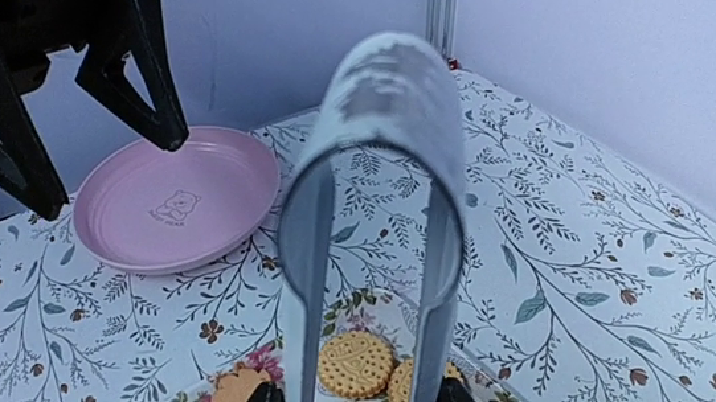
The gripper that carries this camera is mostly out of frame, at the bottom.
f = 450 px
Is the tan cookie positioned less than 300 millimeters from the arm's fingertips? Write 1 for yes and 0 for no.
1
